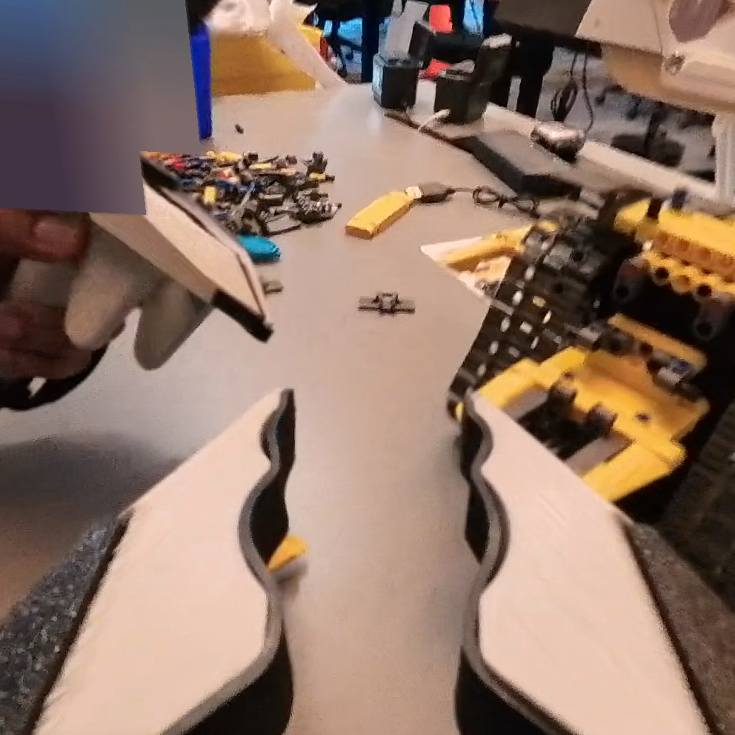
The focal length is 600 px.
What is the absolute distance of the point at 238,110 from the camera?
0.809 m

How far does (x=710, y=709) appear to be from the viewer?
0.060 m

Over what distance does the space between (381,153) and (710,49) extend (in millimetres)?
368

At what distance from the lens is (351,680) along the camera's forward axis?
0.643 feet

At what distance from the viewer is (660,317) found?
8.94 inches

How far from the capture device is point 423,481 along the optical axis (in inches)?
11.00

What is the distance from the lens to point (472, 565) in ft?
0.784

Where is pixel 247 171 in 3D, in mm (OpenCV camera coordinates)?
(-109, -173, 593)

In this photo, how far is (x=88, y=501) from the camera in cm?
26.3

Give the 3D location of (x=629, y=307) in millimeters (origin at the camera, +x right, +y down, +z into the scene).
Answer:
(103, -21, 237)

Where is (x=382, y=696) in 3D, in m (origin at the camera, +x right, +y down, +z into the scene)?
(0.006, 0.115, 0.191)

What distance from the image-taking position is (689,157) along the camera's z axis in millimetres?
3403

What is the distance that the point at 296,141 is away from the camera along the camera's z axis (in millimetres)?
718
